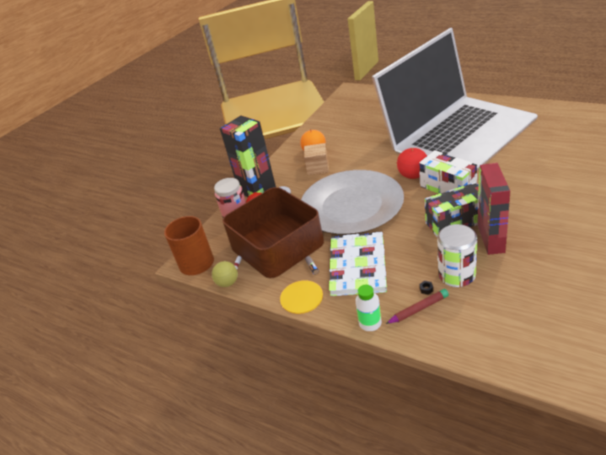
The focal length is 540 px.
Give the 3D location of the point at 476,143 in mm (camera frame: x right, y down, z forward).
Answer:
(471, -229, 1471)

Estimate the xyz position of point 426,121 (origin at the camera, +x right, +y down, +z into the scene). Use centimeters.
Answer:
(35.8, -30.6, 157.5)

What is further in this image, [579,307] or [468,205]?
[468,205]

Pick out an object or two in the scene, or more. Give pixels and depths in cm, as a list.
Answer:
- box (248,154): 137.2 cm
- ball (224,273): 118.4 cm
- bin (270,228): 135.2 cm
- book (356,263): 118.3 cm

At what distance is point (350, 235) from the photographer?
1.26m

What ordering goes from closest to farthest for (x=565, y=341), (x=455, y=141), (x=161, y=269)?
(x=565, y=341), (x=161, y=269), (x=455, y=141)

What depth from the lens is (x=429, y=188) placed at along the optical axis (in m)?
1.36

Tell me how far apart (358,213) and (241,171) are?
32.8 cm

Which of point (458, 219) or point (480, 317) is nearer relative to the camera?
point (480, 317)

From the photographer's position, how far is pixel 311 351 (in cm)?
191.3

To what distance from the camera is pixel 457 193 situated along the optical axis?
1.22 meters

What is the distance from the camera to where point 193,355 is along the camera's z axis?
6.527 ft

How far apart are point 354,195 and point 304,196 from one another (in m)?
0.13

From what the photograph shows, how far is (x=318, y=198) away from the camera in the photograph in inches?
55.23

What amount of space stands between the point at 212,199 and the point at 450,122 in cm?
147.6

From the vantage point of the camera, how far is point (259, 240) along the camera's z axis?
1324 mm

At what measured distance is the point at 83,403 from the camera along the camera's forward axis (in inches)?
75.12

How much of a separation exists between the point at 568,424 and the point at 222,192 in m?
1.18
